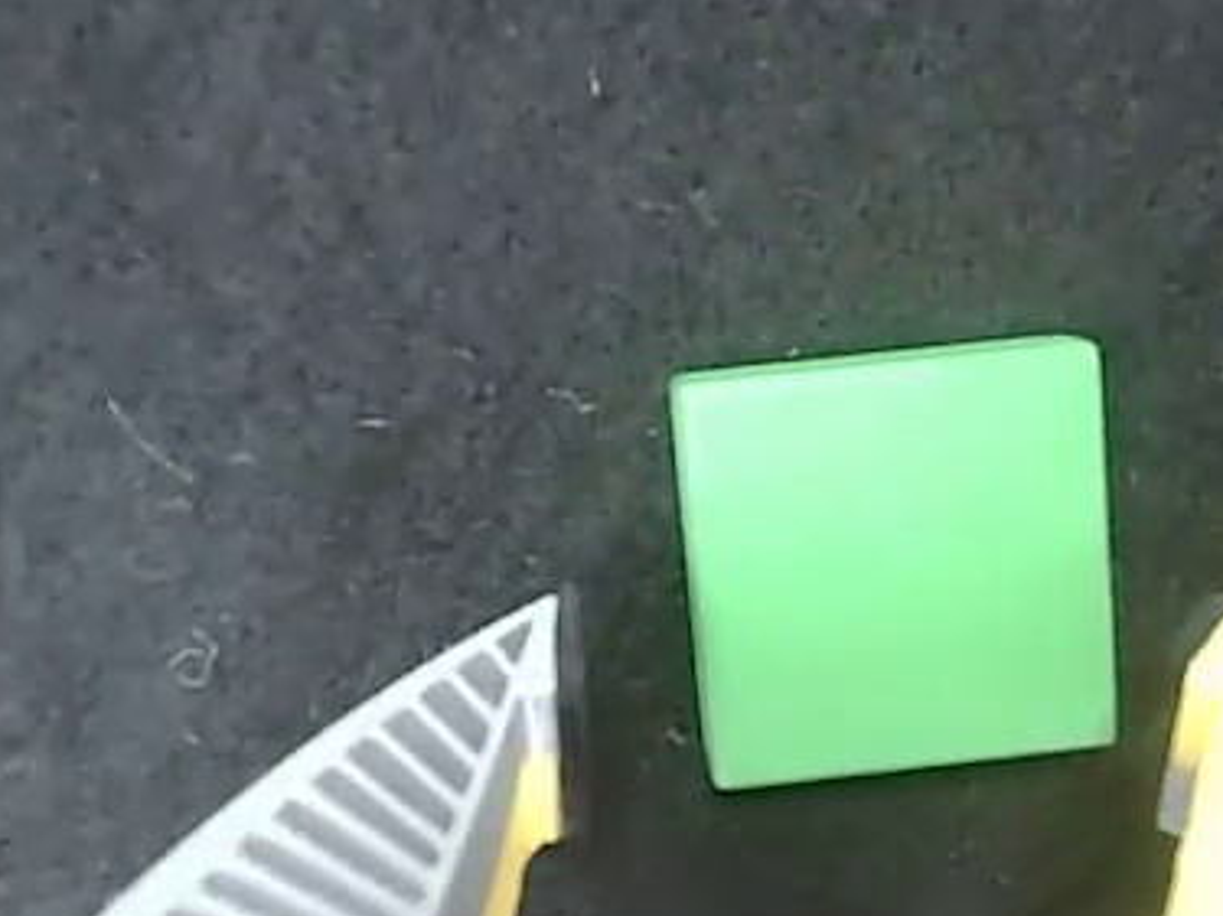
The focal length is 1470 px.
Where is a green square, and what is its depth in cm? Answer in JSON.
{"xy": [891, 555], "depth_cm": 13.0}
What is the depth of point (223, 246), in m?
0.13
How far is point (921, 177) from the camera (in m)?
0.14
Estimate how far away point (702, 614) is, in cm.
13.1
